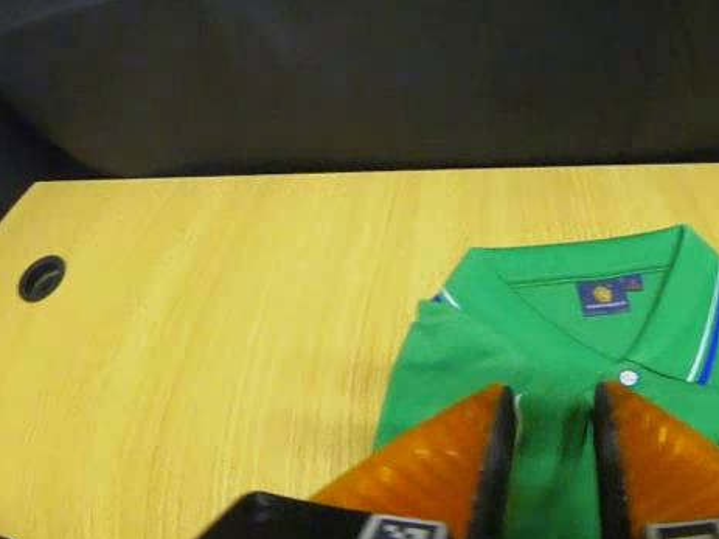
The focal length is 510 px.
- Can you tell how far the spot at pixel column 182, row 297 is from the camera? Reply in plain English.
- From where the picture was taken, the spot at pixel column 182, row 297 is about 0.301 m away.
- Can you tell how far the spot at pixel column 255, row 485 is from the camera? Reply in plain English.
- From where the picture was taken, the spot at pixel column 255, row 485 is about 0.200 m away.
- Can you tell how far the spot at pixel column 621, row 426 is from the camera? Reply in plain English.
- From where the picture was taken, the spot at pixel column 621, row 426 is about 0.113 m away.
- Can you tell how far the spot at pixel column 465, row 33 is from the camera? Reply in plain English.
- From where the picture was taken, the spot at pixel column 465, row 33 is about 0.266 m away.
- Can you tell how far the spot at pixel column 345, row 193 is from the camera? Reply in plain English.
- From where the picture was taken, the spot at pixel column 345, row 193 is about 0.352 m away.
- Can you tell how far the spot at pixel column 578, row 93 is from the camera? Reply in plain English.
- From where the picture was taken, the spot at pixel column 578, row 93 is about 0.282 m away.
